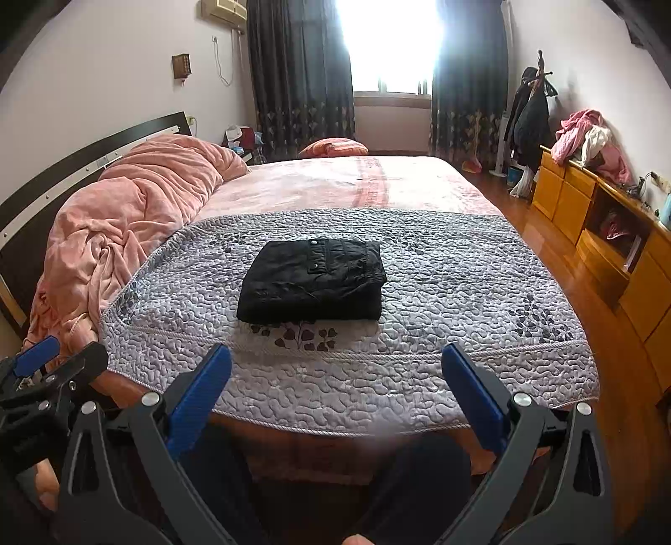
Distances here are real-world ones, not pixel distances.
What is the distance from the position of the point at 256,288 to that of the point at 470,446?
0.530 metres

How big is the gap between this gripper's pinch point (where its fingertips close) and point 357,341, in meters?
0.396

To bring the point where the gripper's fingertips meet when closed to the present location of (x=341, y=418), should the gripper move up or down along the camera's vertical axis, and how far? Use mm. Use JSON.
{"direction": "down", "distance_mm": 211}

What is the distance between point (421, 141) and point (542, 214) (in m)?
1.848

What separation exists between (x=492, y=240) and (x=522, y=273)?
0.176 meters

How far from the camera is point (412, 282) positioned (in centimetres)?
63.4

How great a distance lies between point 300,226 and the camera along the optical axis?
894 mm

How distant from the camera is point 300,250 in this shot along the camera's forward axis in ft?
2.059

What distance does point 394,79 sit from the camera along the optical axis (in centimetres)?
257.1

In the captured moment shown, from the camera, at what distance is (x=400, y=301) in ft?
1.918

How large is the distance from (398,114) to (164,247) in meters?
3.176

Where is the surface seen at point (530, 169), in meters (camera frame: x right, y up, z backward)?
(2.086, 1.133, -2.009)

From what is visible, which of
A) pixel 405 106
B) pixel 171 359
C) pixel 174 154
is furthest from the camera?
pixel 405 106

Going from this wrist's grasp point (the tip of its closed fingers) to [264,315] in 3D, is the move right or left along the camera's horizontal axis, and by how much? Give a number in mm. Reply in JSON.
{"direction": "left", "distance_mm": 153}

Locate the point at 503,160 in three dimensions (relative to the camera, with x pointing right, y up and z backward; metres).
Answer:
(2.317, 1.586, -2.769)

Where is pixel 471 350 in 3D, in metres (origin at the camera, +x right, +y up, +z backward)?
(0.280, -0.156, -0.468)

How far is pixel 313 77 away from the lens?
2501 millimetres

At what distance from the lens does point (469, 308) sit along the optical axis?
1.802 ft

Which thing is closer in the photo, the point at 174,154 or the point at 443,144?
the point at 174,154

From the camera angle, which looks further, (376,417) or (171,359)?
(171,359)

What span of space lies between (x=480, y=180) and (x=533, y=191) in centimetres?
73.6

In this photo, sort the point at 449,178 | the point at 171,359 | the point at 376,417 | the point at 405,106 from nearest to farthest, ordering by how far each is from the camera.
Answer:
the point at 376,417 < the point at 171,359 < the point at 449,178 < the point at 405,106

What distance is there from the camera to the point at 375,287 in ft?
1.786

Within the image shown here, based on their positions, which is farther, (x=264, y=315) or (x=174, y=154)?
(x=174, y=154)

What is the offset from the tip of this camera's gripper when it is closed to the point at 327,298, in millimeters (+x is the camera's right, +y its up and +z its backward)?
(-19, -10, -386)

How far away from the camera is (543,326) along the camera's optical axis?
47.0cm

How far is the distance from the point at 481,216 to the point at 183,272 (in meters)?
1.100
